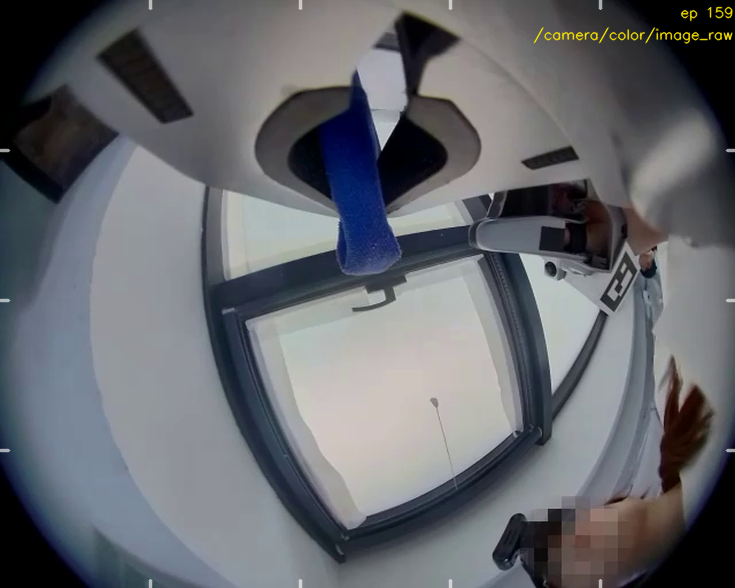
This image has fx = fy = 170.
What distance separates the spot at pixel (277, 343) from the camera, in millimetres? 419
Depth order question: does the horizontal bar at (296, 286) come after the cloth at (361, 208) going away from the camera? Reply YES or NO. YES
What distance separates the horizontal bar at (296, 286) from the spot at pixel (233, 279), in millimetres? 169
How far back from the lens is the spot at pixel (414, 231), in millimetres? 531
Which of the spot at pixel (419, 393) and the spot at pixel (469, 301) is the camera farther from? spot at pixel (469, 301)
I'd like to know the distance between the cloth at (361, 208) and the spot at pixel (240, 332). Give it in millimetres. 413
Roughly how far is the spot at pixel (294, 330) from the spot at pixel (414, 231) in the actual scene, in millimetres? 468
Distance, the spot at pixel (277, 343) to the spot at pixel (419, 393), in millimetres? 423
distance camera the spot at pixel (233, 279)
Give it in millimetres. 366
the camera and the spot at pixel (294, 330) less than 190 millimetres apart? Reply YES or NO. NO
